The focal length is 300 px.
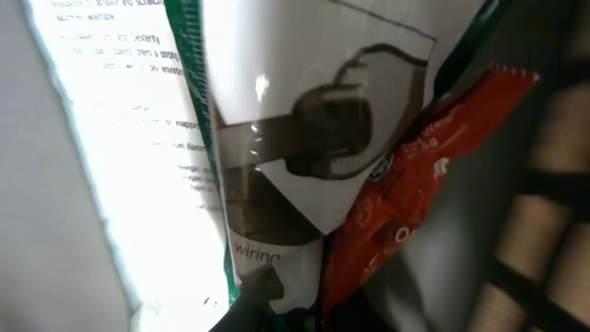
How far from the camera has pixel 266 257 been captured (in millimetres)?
68

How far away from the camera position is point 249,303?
0.211ft
